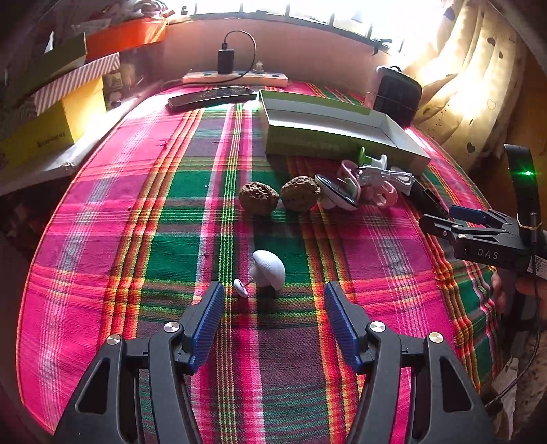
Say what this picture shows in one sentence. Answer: A black two-fingered gripper is open over a table with a bright plaid cloth, where small objects and a shallow open box are laid out.
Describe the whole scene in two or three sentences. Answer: A table is covered with a pink, green and yellow plaid cloth, and on it are a small white rounded object, two brown walnut-like items, a bundle of cables and an open green-and-white box. A power strip with a black plug sits at the back, with a patterned curtain on the right and boxes stacked on the left. The black fingers of a gripper reach in from the bottom, and someone at the right edge holds another black device marked DAS.
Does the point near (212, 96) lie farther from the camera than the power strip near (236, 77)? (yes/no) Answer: no
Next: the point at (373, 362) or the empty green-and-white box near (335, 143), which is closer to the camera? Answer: the point at (373, 362)
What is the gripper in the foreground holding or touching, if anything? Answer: Nothing, its jaws are open and empty.
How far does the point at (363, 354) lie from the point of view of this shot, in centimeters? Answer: 6.3 cm
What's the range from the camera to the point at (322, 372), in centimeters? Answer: 10.0 cm
